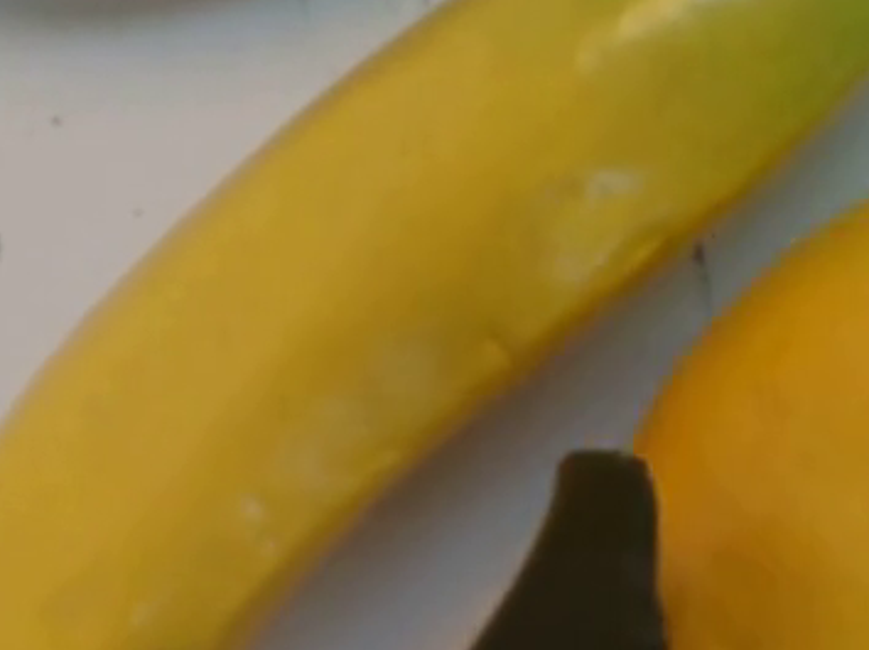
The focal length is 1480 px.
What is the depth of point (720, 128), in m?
0.13
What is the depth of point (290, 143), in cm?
13.7
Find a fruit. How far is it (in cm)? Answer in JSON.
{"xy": [546, 133], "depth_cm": 12.9}
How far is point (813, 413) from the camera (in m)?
0.11
